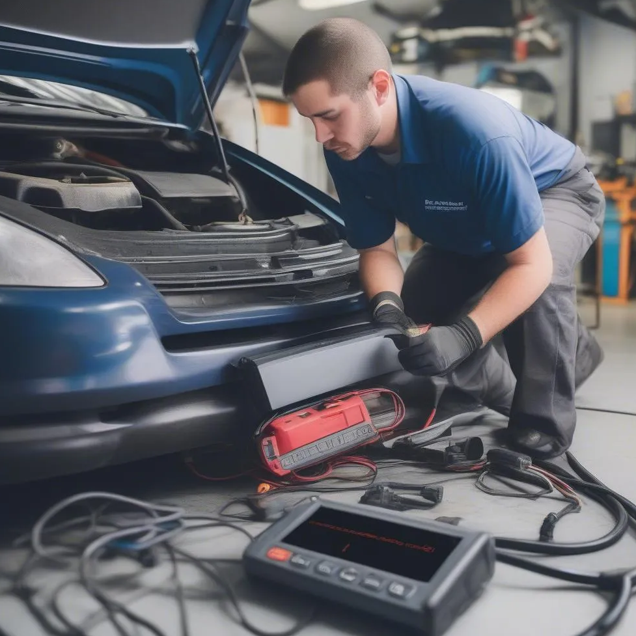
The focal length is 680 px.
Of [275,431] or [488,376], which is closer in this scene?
[275,431]

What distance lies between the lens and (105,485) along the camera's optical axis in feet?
4.84

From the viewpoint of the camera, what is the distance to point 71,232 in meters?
1.30

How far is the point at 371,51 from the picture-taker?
1444 mm

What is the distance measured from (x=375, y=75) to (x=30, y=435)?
99cm

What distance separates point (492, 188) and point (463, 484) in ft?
2.08

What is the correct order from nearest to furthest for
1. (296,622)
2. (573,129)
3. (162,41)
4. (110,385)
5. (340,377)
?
(296,622) → (110,385) → (340,377) → (162,41) → (573,129)

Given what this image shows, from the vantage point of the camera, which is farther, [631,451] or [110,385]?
[631,451]

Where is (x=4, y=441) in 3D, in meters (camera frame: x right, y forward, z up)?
(-0.51, 1.10, -0.20)

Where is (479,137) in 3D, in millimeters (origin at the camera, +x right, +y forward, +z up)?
(338, 1420, 379)

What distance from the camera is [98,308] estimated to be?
3.81 feet

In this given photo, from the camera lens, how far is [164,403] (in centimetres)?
125

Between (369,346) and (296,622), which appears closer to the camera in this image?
(296,622)

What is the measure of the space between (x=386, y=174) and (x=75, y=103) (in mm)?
797

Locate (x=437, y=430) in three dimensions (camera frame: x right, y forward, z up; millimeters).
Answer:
(297, 1685, -280)

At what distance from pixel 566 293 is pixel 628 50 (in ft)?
20.3

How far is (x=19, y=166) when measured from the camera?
1558 mm

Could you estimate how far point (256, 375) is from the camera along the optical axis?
129cm

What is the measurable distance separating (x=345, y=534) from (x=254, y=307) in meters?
0.53

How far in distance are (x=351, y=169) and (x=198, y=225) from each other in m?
0.41

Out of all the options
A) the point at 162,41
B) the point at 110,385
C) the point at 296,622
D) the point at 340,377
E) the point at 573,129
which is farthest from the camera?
the point at 573,129

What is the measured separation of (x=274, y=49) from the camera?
24.9 feet

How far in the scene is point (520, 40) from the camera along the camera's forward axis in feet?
21.9
